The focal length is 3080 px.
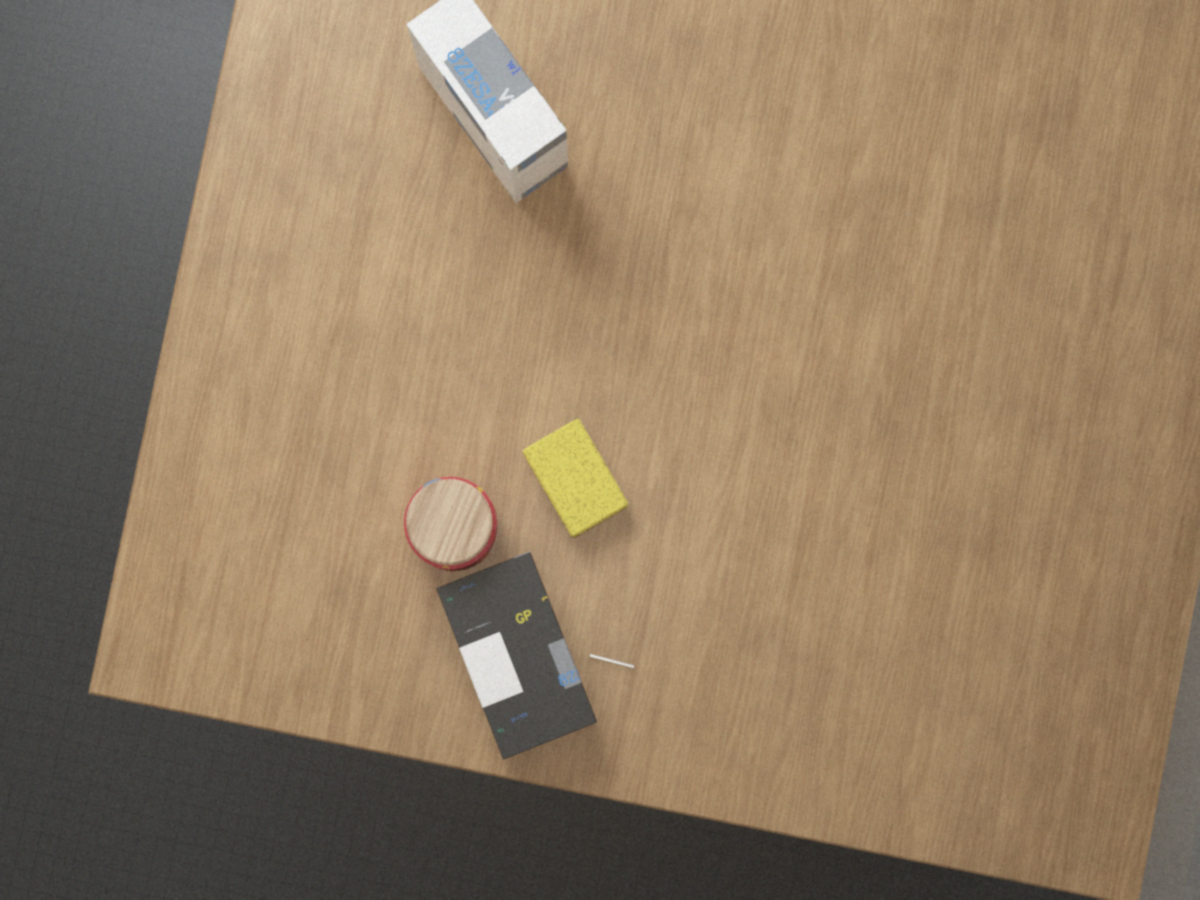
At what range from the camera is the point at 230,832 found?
12.109 feet

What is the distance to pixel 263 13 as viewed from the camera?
288.7cm

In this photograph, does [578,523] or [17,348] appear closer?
[578,523]

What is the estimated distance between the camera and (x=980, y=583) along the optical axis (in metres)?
2.853

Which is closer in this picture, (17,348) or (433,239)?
(433,239)

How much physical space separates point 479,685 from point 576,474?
0.702 ft

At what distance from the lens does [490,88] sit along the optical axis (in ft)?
8.798

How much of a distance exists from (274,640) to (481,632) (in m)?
0.204

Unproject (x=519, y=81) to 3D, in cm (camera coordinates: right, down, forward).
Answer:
(-7.0, -32.1, 268.2)

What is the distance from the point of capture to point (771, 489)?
112.53 inches

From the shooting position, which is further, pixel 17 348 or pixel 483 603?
pixel 17 348

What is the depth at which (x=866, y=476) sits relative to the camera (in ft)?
9.381

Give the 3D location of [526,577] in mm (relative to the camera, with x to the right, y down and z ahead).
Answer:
(-66, 115, 2788)

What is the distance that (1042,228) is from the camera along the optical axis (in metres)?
2.875

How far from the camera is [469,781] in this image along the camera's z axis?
3.696 metres

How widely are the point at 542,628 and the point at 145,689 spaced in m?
0.377

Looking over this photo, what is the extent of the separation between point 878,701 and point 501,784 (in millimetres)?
945

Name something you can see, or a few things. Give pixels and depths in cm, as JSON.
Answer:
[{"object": "jar", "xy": [451, 524], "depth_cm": 275.8}, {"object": "sponge", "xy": [575, 478], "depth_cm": 282.7}]
